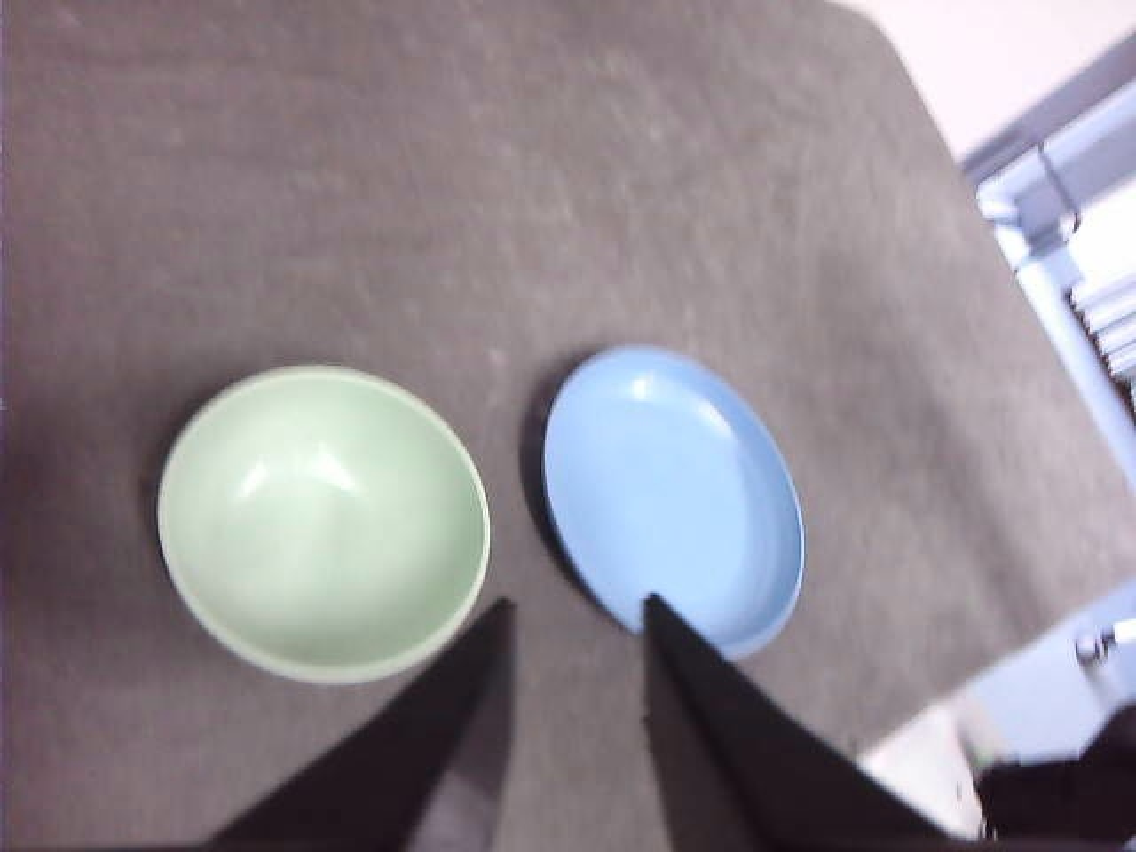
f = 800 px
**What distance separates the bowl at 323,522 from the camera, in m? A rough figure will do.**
It's roughly 0.38 m from the lens.

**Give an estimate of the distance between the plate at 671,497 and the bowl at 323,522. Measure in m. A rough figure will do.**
About 0.22 m.

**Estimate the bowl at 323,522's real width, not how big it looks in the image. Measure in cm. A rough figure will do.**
Best guess: 14 cm.

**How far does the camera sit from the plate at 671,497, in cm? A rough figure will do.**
It's roughly 51 cm from the lens.

